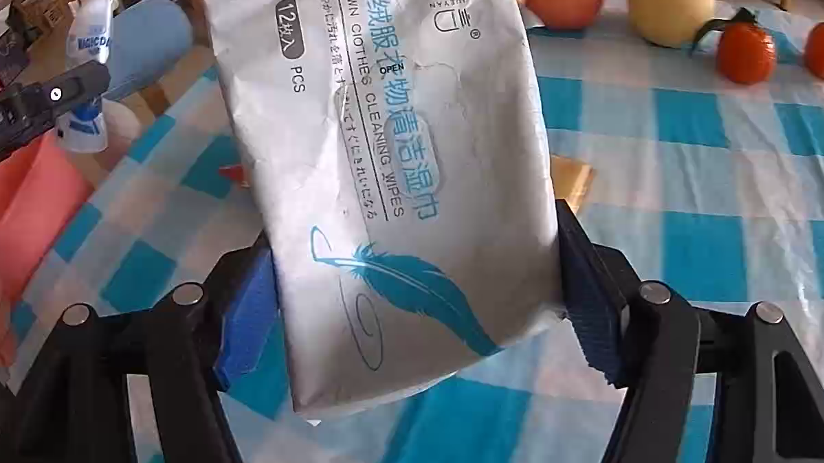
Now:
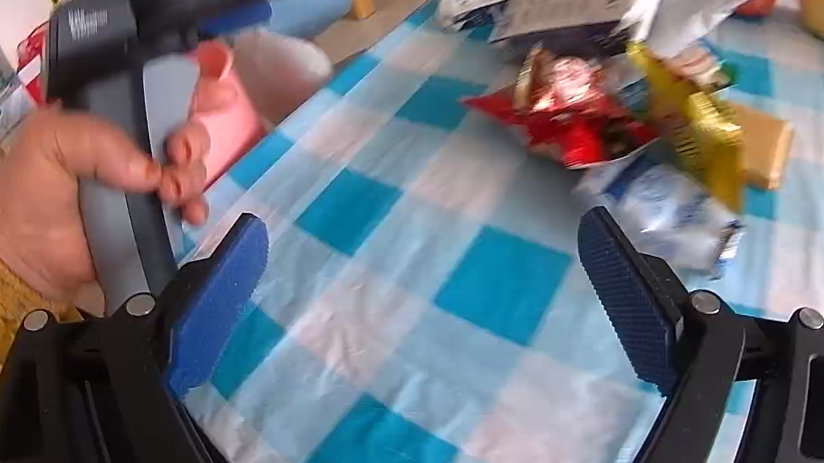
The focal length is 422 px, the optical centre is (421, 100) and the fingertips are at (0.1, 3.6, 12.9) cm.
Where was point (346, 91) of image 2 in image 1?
[145, 156]
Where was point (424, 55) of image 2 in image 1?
[216, 111]
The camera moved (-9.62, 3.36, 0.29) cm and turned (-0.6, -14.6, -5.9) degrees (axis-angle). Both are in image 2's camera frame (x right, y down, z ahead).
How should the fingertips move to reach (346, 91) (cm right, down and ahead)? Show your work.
Same point in image 1: (145, 156)
Lens distortion: too large to triangulate
Depth ≈ 36.6 cm
Right of the camera ≈ -6.6 cm
Down from the camera ≈ -0.9 cm
From the fingertips = (right, down, depth) − fingertips = (-6.6, -0.9, 36.6) − (0.1, 3.6, 12.9) = (-6.7, -4.5, 23.7) cm
Between the fingers? no
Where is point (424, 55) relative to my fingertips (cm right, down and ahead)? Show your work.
Same point in image 1: (216, 111)
Lens distortion: too large to triangulate
Depth ≈ 38.5 cm
Right of the camera = (x − centre x) × depth / focal length = (424 − 421) × 38.5 / 422 = 0.3 cm
Down from the camera = (y − centre y) × depth / focal length = (55 − 100) × 38.5 / 422 = -4.1 cm
From the fingertips = (right, down, depth) − fingertips = (0.3, -4.1, 38.5) − (0.1, 3.6, 12.9) = (0.2, -7.7, 25.6) cm
Between the fingers? no
